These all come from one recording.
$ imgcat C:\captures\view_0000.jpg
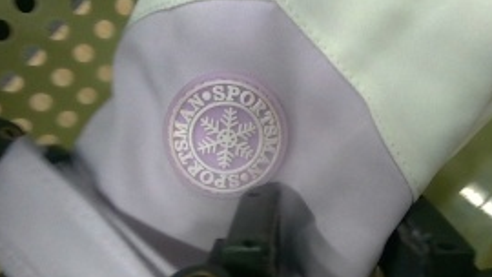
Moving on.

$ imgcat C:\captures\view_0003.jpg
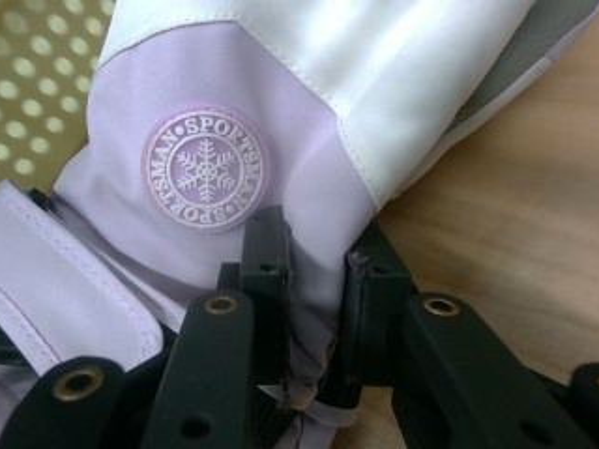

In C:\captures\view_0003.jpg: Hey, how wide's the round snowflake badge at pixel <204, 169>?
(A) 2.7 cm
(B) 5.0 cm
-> (A) 2.7 cm
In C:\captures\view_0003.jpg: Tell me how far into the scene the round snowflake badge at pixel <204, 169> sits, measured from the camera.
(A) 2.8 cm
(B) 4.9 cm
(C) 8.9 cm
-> (C) 8.9 cm
